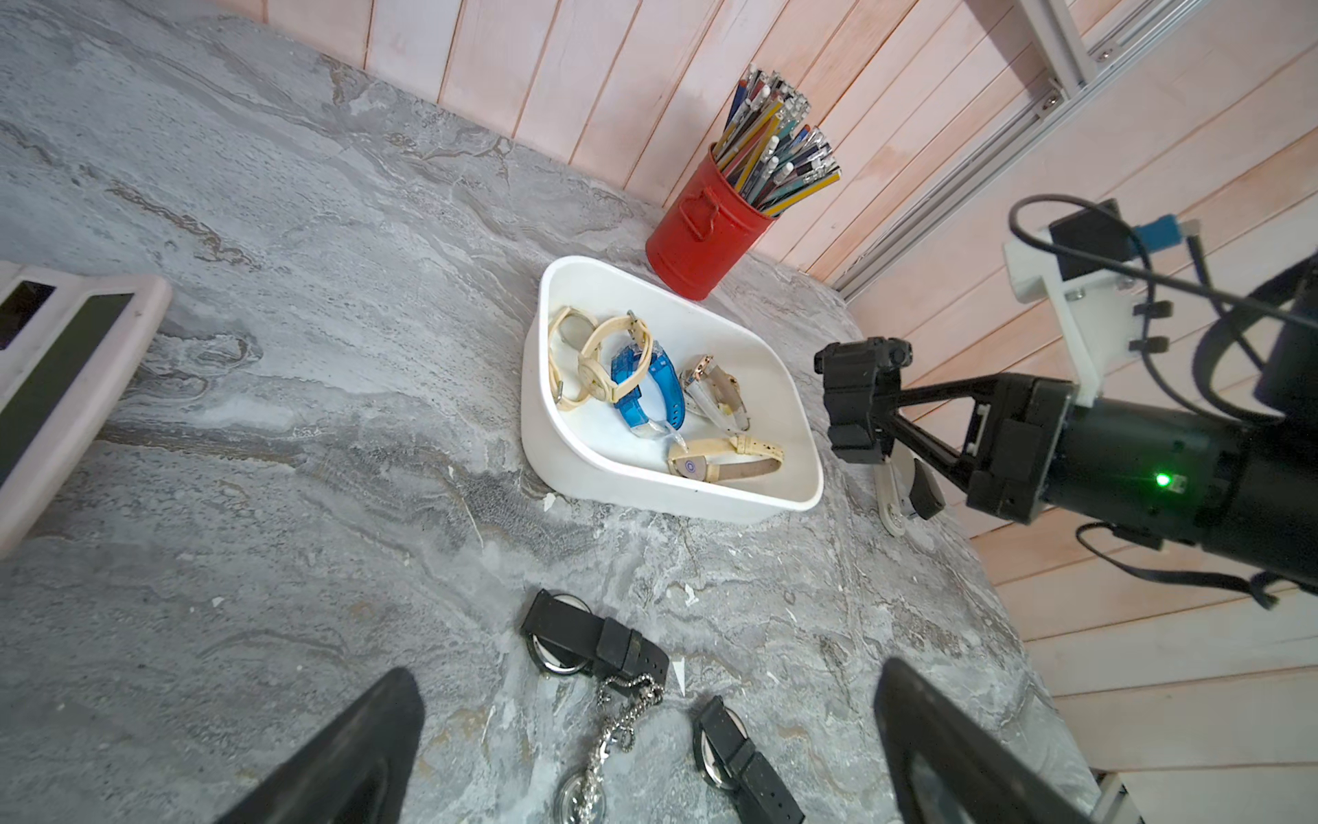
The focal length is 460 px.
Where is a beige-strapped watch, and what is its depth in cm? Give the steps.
Location: (692, 456)
Edge pixels: (668, 466), (782, 451)
Size in the image = √((782 − 668)² + (466 − 451)²) = 115 px
Real size ≈ 8.6 cm
Distance from the camera = focal length × real size ÷ size in the image = 460 × 8.6 ÷ 115 = 34.4 cm
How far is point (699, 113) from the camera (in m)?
0.539
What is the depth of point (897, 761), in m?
0.087
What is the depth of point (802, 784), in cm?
30.0
